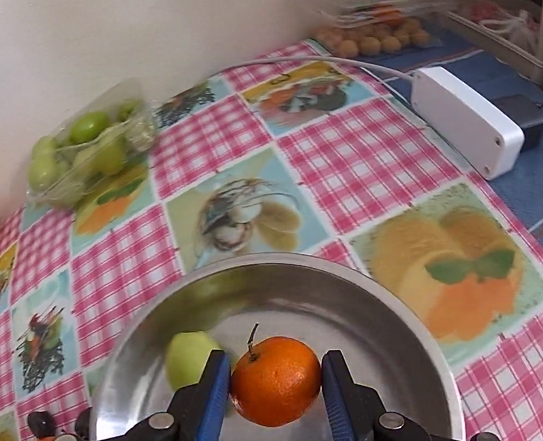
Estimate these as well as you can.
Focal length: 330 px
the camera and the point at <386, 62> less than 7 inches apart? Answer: no
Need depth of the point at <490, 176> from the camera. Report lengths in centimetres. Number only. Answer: 22.7
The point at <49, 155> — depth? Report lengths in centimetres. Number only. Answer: 33.9
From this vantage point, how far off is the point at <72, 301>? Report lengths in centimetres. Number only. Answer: 28.0
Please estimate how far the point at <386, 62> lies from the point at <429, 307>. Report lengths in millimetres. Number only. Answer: 305
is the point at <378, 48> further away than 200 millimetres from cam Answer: yes
